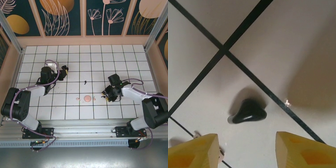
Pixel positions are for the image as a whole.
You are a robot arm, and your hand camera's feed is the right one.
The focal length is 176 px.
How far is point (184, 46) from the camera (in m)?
0.106
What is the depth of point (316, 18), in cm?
7.0
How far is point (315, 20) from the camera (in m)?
0.071
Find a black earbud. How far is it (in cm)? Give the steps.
Location: (247, 111)
Endpoints: (244, 99), (247, 121)
Apparent size = sqrt((247 - 244)^2 + (121 - 99)^2) = 22 px
Real size: about 1.4 cm
Distance from the camera = focal length * real size / apparent size = 176 * 1.4 / 22 = 11.2 cm
